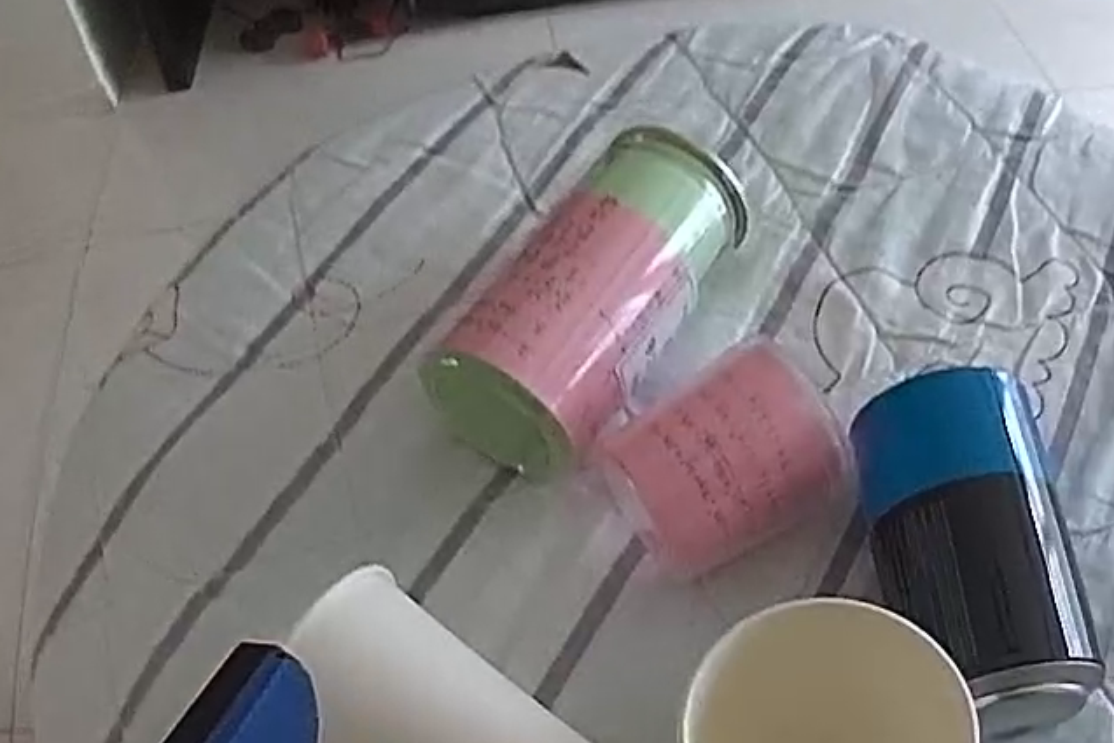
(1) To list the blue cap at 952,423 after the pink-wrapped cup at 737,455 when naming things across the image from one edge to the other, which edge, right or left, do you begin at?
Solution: left
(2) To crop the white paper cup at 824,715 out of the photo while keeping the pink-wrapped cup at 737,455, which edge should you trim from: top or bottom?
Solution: bottom
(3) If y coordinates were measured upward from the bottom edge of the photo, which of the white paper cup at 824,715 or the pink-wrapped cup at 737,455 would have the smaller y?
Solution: the white paper cup
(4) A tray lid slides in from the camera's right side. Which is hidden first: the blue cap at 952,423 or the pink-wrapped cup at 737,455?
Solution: the blue cap
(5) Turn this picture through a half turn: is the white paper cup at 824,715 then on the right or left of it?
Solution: left
